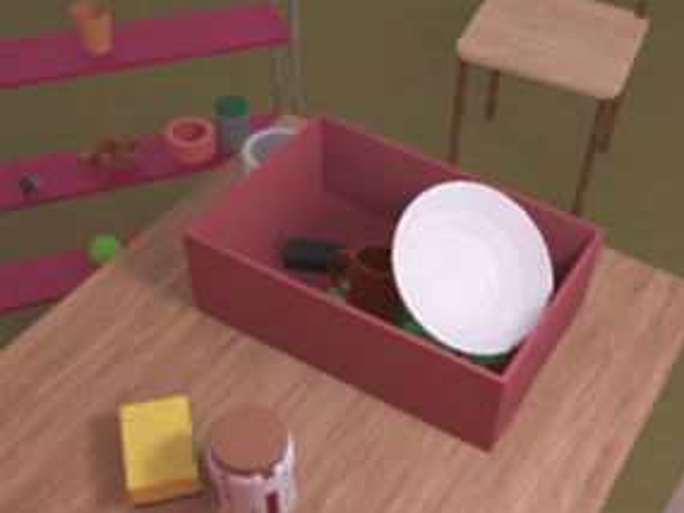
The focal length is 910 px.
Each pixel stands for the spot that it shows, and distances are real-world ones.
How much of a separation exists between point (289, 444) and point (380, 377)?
0.505 ft

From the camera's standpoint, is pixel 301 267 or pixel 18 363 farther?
pixel 301 267

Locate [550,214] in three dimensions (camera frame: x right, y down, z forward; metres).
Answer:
(0.238, -0.049, 1.026)

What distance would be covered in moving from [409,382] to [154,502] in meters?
0.28

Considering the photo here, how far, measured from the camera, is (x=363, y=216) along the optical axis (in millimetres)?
1189

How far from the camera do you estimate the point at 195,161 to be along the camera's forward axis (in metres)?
2.26

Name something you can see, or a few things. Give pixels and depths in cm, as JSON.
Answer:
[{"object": "sponge", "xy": [159, 451], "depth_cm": 89.0}, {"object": "mug", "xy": [368, 284], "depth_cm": 97.0}, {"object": "bowl", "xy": [471, 267], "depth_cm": 100.5}, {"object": "block", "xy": [313, 255], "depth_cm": 110.7}]

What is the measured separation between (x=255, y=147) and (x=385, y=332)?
42.4 cm

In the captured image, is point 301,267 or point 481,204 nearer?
point 481,204

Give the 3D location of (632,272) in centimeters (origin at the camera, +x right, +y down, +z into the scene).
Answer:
(36.9, 1.8, 112.4)

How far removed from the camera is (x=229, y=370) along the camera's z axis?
1.01m

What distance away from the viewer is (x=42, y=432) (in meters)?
0.95

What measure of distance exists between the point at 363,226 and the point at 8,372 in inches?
17.54

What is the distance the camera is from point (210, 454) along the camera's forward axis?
0.83 m

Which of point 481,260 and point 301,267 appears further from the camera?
point 301,267

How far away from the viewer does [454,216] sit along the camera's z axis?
99.8 centimetres

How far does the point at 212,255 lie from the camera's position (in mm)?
985

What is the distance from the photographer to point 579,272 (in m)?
0.96
